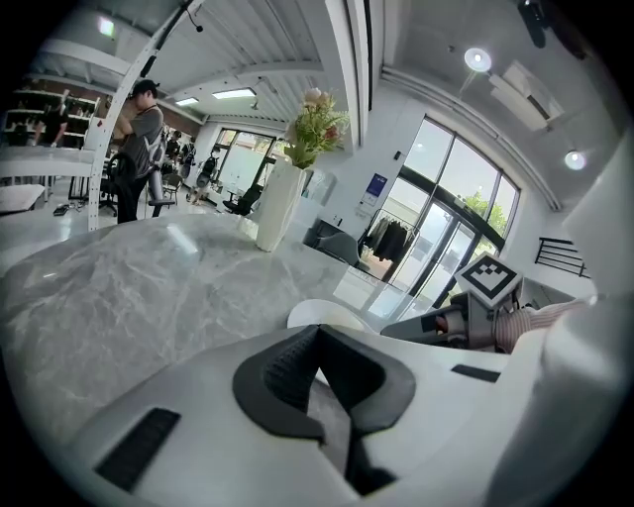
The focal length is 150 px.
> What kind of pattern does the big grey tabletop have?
Pale marble-like veining
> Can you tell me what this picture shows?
A fisheye view over a gripper shows a grey marbled table with a white vase of flowers, in a bright room with a person standing in the background and glass doors to the right.
> How far is the plate seen at <321, 314> from me, looking through this camera? Answer in a sentence.
From the look of it, the plate seen at <321, 314> is 0.23 m from the camera.
> I need to know if the spot at pixel <407, 225> is closer than 5 m to the camera.
Yes
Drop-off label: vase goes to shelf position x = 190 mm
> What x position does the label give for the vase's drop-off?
The label gives an x position of 190 mm.
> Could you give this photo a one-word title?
Workspace
> What's the distance from my viewpoint to the spot at pixel <399, 332>? Answer in a sentence.
In this image, the depth of the spot at pixel <399, 332> is roughly 0.17 m.
